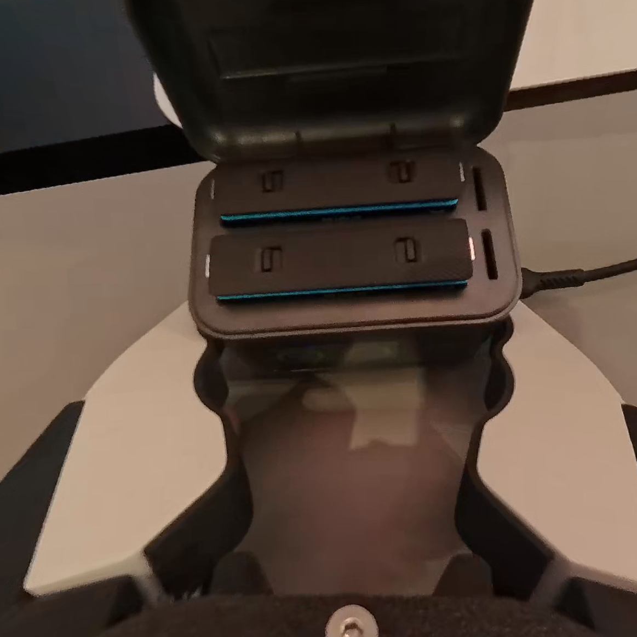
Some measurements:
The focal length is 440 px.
**Question:** How far from the lidded charger near (354, 260) is the spot at pixel (596, 69)?
**Answer:** 144 millimetres

**Question:** Depth reading at the spot at pixel (66, 36)?
**Answer:** 212 millimetres

**Question:** Tell me if the spot at pixel (366, 120) is farther away than the spot at pixel (627, 492). Answer yes or no.
**Answer:** yes

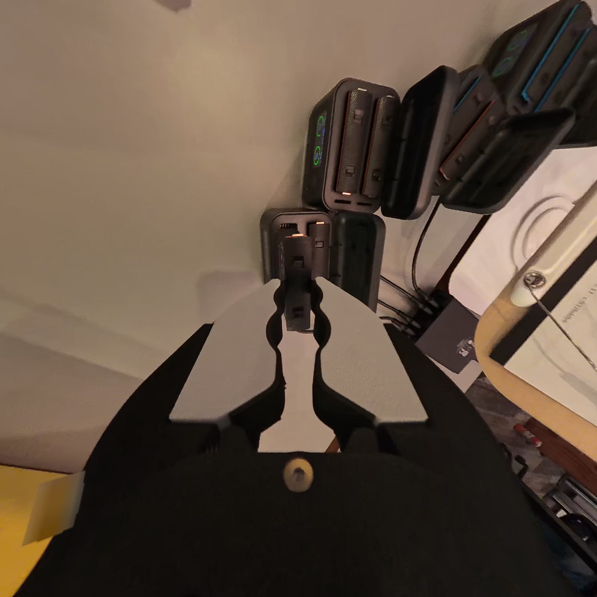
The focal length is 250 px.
**Question:** How far from the black battery near (297, 290) is the spot at pixel (538, 298)?
**Answer:** 176 millimetres

**Question:** Depth reading at the black battery near (297, 290)?
**Answer:** 138 millimetres

**Question:** Tell me if the spot at pixel (431, 583) is farther away than the spot at pixel (1, 22). Answer yes or no.
**Answer:** no

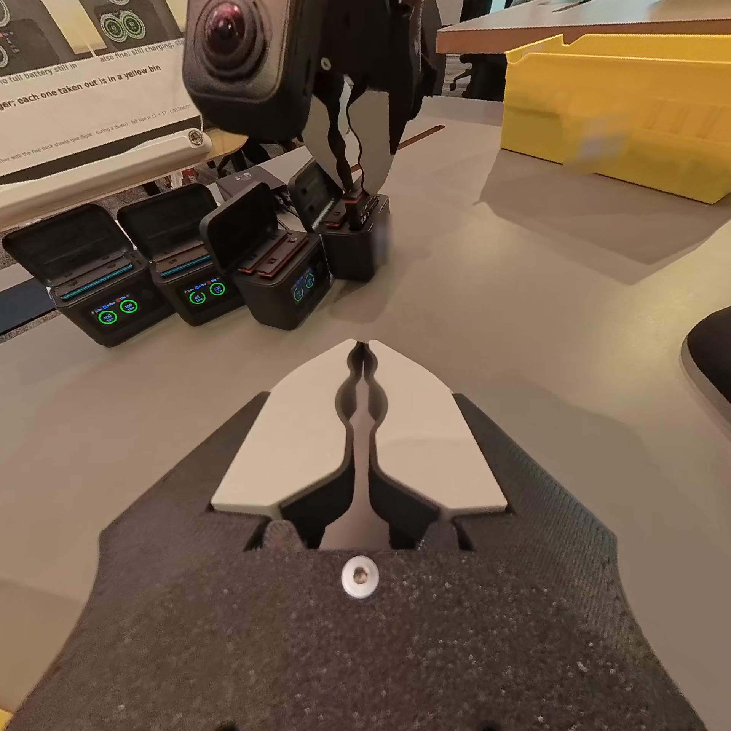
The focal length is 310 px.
**Question:** How far from the stand near (79, 98) is the grey table near (514, 316)?
**Answer:** 395 millimetres

**Question:** Depth reading at the stand near (79, 98)?
**Answer:** 250 millimetres

**Question:** Tell me if the spot at pixel (221, 458) is farther away than the grey table near (514, 316). Answer yes or no.
**Answer:** no

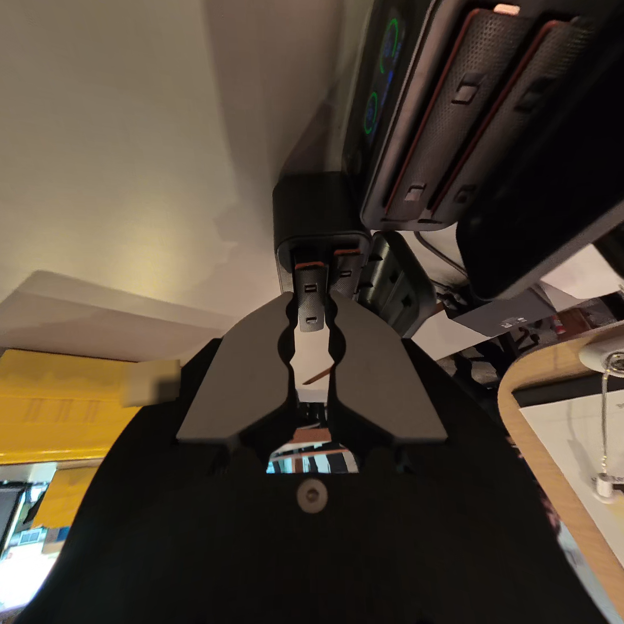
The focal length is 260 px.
**Question:** How far from the grey power hub near (506, 320) is the spot at pixel (259, 480)?
**Answer:** 314 millimetres

**Question:** Depth reading at the black battery near (310, 305)?
**Answer:** 139 millimetres

**Question:** Tell me if the spot at pixel (106, 322) is farther away than the spot at pixel (288, 151). Answer yes or no.
**Answer:** yes

